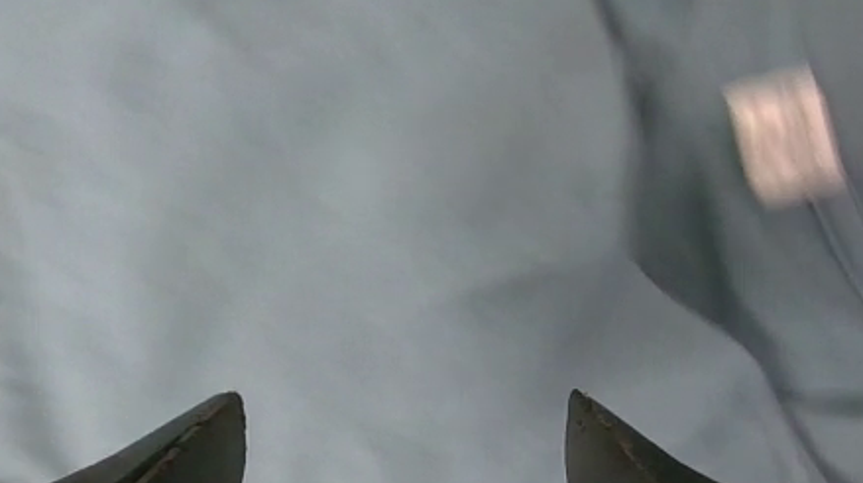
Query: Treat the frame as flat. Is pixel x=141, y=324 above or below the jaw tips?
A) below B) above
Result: B
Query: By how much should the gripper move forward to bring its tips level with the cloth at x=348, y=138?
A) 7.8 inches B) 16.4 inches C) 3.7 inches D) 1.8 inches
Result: C
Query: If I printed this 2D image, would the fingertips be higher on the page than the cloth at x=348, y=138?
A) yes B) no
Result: B
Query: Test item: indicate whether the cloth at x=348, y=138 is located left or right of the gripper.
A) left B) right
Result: A
